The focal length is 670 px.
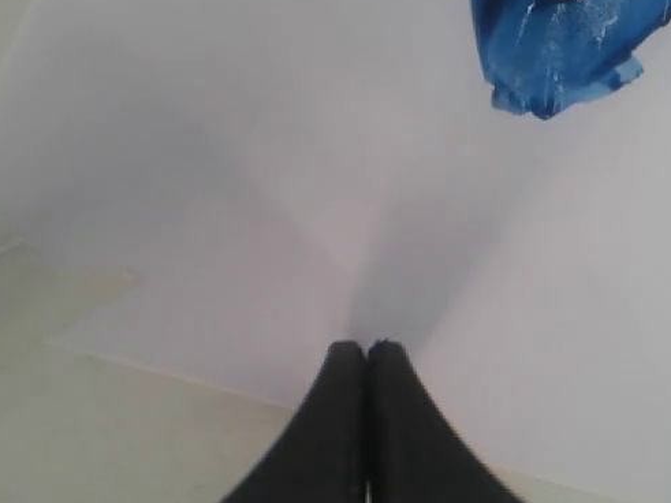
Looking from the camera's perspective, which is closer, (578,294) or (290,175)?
(290,175)

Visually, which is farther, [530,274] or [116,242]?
[530,274]

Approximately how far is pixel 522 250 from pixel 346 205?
47 mm

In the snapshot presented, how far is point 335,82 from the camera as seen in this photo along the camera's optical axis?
4.94 inches

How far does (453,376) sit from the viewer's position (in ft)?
0.471

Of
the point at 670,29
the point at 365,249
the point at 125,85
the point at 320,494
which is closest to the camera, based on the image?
the point at 320,494

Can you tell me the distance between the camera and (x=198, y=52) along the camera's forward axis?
113 mm

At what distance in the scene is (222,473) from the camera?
120mm

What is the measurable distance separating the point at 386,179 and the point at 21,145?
0.211 ft

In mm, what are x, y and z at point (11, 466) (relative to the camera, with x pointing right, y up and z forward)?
(-48, -32, 105)

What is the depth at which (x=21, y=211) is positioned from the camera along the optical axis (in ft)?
0.336

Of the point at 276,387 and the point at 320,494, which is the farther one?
the point at 276,387

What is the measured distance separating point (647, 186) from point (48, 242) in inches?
5.58

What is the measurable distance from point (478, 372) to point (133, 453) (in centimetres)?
7.3

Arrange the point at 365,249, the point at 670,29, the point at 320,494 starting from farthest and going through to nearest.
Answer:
the point at 670,29 > the point at 365,249 > the point at 320,494

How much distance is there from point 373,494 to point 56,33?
0.270 feet

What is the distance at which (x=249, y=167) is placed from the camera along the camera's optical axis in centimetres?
11.8

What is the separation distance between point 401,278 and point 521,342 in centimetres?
3.7

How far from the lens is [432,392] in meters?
0.141

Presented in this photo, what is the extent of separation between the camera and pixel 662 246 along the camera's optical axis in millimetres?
176

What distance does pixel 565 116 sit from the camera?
0.156 meters

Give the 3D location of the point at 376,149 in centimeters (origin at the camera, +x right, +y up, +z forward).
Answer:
(0.8, 2.0, 13.1)

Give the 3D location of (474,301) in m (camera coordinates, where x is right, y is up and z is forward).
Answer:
(0.030, -0.011, 0.145)
